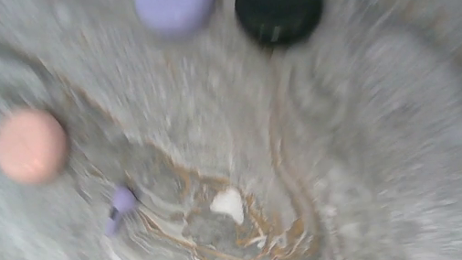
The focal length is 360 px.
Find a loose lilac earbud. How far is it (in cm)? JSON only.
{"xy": [120, 207], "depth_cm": 21.4}
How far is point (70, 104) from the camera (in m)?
0.24
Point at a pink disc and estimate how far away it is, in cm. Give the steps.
Pixel: (31, 145)
Opposite edges: (30, 109), (30, 183)
Apparent size = 183 - 109 = 74 px
Real size ≈ 4.8 cm
Depth = focal length * real size / apparent size = 360 * 4.8 / 74 = 23.4 cm
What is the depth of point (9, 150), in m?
0.23
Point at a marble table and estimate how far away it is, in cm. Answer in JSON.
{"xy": [392, 138], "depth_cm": 18.7}
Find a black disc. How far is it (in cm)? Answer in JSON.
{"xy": [278, 3], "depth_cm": 18.7}
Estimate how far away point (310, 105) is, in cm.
19.9
